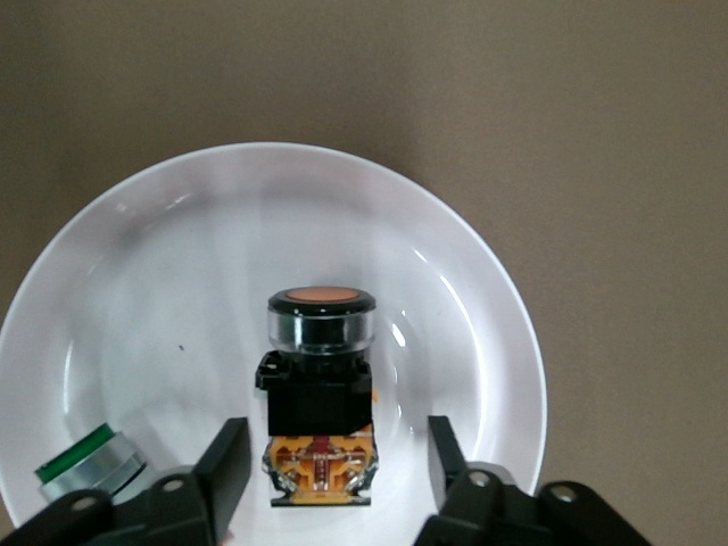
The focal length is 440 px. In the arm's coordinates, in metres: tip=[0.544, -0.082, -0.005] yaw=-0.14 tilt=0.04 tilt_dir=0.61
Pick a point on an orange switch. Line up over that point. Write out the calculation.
Orange switch: at (320, 388)
Going straight down, the gripper lands at: (337, 435)
Gap right in the picture ≈ -0.003 m
Gap up in the picture ≈ 0.029 m
Picture right, in the arm's axes = (cos(yaw), sin(yaw)) = (cos(-0.14), sin(-0.14)) = (0.990, -0.140)
Picture up, in the arm's axes = (-sin(yaw), cos(yaw)) = (0.140, 0.990)
Move = gap right × picture right + gap up × picture up = -0.003 × (0.990, -0.140) + 0.029 × (0.140, 0.990) = (0.001, 0.029) m
Target = tip + move = (0.544, -0.082) + (0.001, 0.029) = (0.545, -0.053) m
Distance to move = √(0.001² + 0.029²) = 0.029 m
Lined up before the move (within 0.02 m)? 0.029 ≥ 0.02, so no
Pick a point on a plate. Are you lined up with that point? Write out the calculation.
Plate: at (172, 286)
Going straight down, the gripper lands at: (337, 435)
Gap right in the picture ≈ -0.056 m
Gap up in the picture ≈ 0.057 m
Picture right, in the arm's axes = (cos(yaw), sin(yaw)) = (cos(-0.14), sin(-0.14)) = (0.990, -0.140)
Picture up, in the arm's axes = (-sin(yaw), cos(yaw)) = (0.140, 0.990)
Move = gap right × picture right + gap up × picture up = -0.056 × (0.990, -0.140) + 0.057 × (0.140, 0.990) = (-0.047, 0.064) m
Target = tip + move = (0.544, -0.082) + (-0.047, 0.064) = (0.497, -0.018) m
Distance to move = √((-0.047)² + 0.064²) = 0.079 m
Lined up (within 0.02 m)? 0.079 ≥ 0.02, so no
